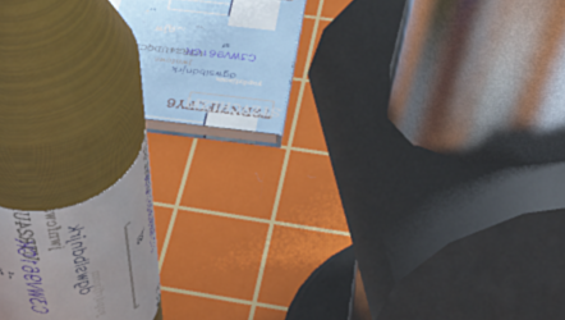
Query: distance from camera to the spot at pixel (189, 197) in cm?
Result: It's roughly 62.5 cm from the lens.
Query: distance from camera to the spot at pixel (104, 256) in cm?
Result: It's roughly 46.3 cm from the lens.
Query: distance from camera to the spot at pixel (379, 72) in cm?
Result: It's roughly 41.7 cm from the lens.
